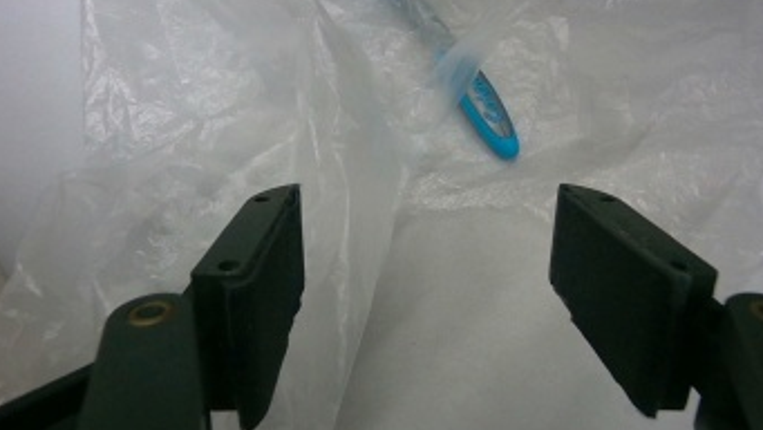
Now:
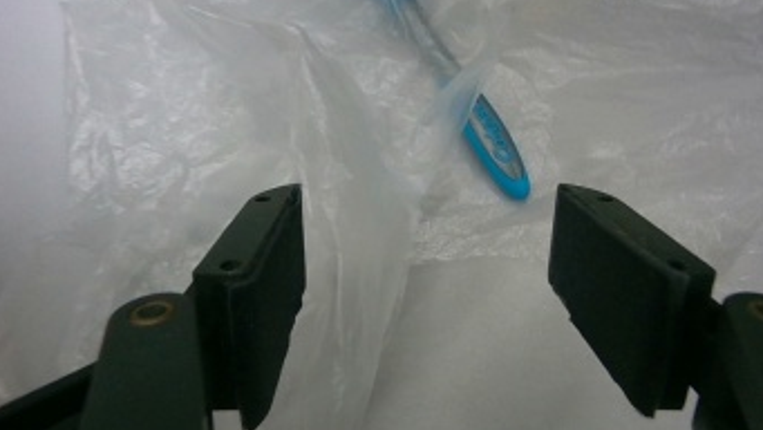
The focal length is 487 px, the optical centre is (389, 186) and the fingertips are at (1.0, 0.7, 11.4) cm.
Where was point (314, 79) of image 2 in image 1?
[325, 41]
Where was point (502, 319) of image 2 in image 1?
[492, 268]
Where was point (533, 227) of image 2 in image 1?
[522, 183]
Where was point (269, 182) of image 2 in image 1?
[276, 139]
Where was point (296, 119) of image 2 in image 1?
[304, 82]
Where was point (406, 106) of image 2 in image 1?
[408, 71]
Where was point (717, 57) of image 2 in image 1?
[700, 27]
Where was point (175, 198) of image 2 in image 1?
[186, 151]
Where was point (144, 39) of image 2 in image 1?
[157, 6]
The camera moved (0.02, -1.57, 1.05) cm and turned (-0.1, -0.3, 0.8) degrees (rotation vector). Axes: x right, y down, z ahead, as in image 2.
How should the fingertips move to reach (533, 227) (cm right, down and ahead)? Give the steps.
Match in image 1: (522, 183)
Lens distortion: small
Corrected for the turn = (522, 183) rotated by (0.1, 0.3, -0.8) degrees = (525, 180)
Shift in y = 180 - 227 = -47 px
Pixels from centre = 180 - 186 = -6 px
Depth = (focal length * move down - pixels from centre * move ahead) / shift = (487 * (-1.57) - (-6) * 1.05) / (-47) = (-764.59 - (-6.3)) / (-47) = -758.29 / (-47) = 16.1 cm
Right of the camera = (x - centre x) * depth / focal length = (533 - 389) * 16.1 / 487 = 4.8 cm
Down from the camera = (y - centre y) * depth / focal length = (227 - 186) * 16.1 / 487 = 1.4 cm
Offset = (right, down, depth) - fingertips = (4.8, 1.4, 16.1) - (1.0, 0.7, 11.4) = (3.8, 0.7, 4.7) cm
Is that point where the fingertips would close? no
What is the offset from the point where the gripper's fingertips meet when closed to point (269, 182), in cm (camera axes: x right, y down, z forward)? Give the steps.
Match in image 1: (276, 139)
Lens distortion: small
Corrected for the turn = (276, 139) rotated by (0.1, 0.3, -0.8) degrees = (278, 140)
Shift in y = 140 - 182 = -42 px
Pixels from centre = 140 - 186 = -46 px
Depth = (focal length * move down - pixels from centre * move ahead) / shift = (487 * (-1.57) - (-46) * 1.05) / (-42) = (-764.59 - (-48.3)) / (-42) = -716.29 / (-42) = 17.1 cm
Right of the camera = (x - centre x) * depth / focal length = (269 - 389) * 17.1 / 487 = -4.2 cm
Down from the camera = (y - centre y) * depth / focal length = (182 - 186) * 17.1 / 487 = -0.1 cm
Offset = (right, down, depth) - fingertips = (-4.2, -0.1, 17.1) - (1.0, 0.7, 11.4) = (-5.2, -0.8, 5.7) cm
Is that point where the fingertips would close? no
